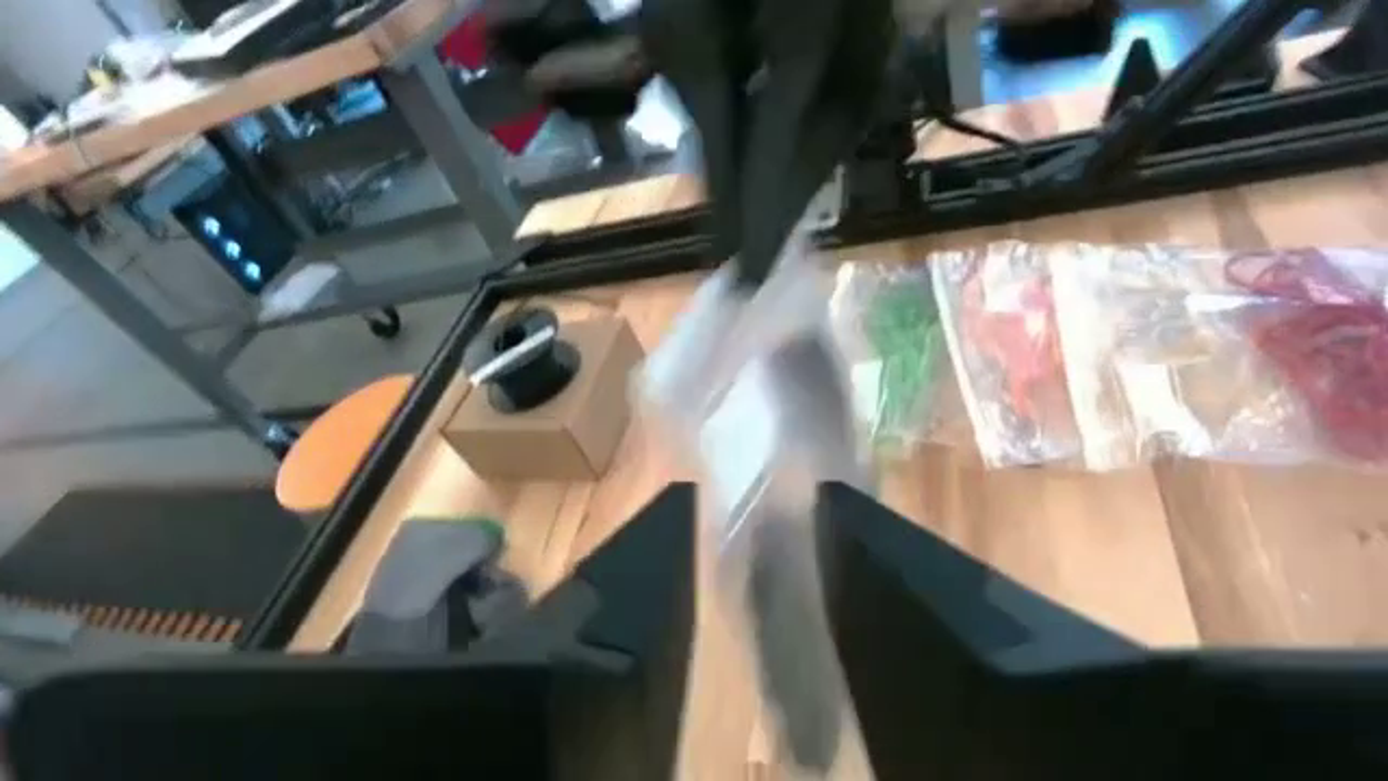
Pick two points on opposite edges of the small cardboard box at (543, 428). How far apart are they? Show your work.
Physical size ≈ 13.9 cm
Edges: (478, 475), (640, 359)
Size in the image = √((640 − 478)² + (475 − 359)²) = 199 px
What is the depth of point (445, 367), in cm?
60.6
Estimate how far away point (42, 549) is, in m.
2.35
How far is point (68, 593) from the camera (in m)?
2.11
